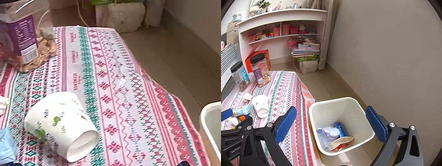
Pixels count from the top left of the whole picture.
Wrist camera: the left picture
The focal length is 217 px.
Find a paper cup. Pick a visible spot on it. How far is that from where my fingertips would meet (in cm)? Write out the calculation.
Where the fingertips would meet: pixel (100, 165), depth ~ 13.1 cm
Paper cup: pixel (63, 124), depth ~ 25.9 cm
Forward = object depth - fingertip depth = 25.9 - 13.1 = 12.8 cm
Right of the fingertips ~ -4.5 cm
Down from the fingertips ~ -1.6 cm
Straight-line distance = sqrt(forward**2 + right**2 + down**2) = sqrt(12.8**2 + (-4.5)**2 + (-1.6)**2) = 13.7 cm
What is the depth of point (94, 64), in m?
0.397
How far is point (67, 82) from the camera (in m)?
0.377
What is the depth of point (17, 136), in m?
0.309
